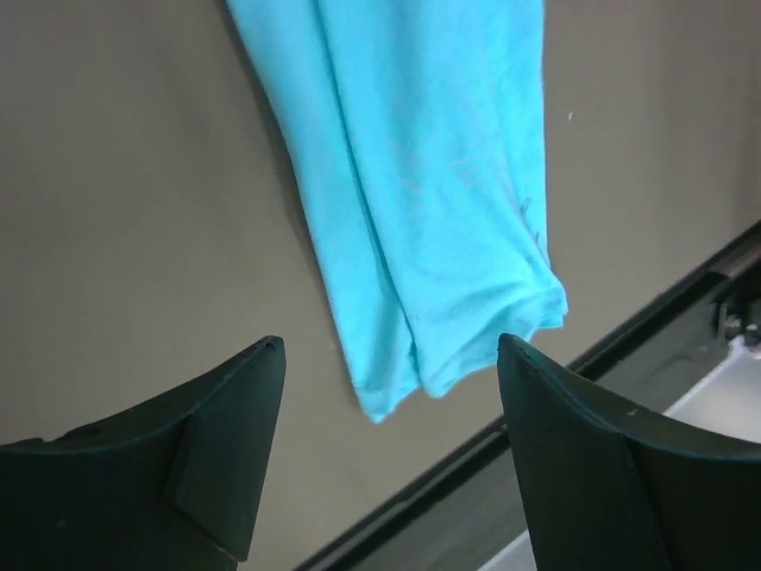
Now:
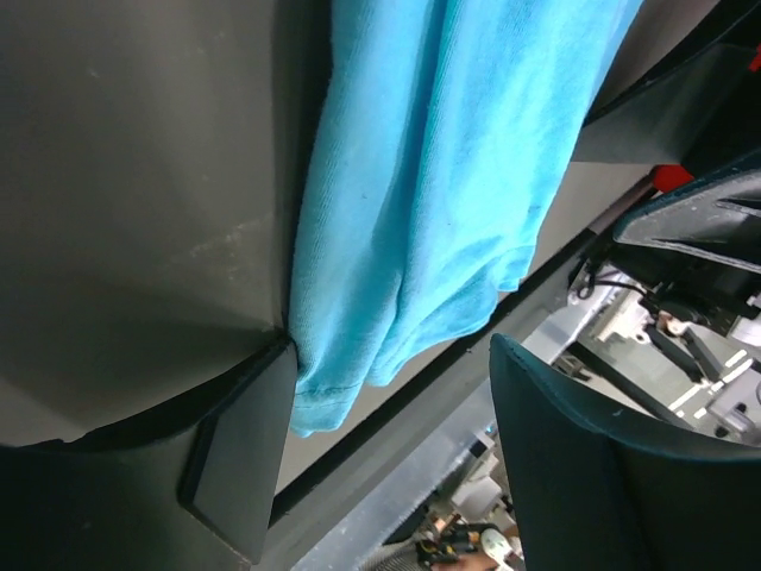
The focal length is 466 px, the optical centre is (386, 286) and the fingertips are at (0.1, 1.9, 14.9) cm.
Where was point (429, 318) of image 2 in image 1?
[466, 347]
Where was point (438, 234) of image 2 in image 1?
[419, 280]
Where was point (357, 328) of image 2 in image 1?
[387, 345]
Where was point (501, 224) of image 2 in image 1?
[505, 273]
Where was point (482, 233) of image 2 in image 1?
[484, 280]
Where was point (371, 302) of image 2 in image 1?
[389, 328]
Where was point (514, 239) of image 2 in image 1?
[535, 285]
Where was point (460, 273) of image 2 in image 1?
[475, 311]
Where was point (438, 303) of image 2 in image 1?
[469, 336]
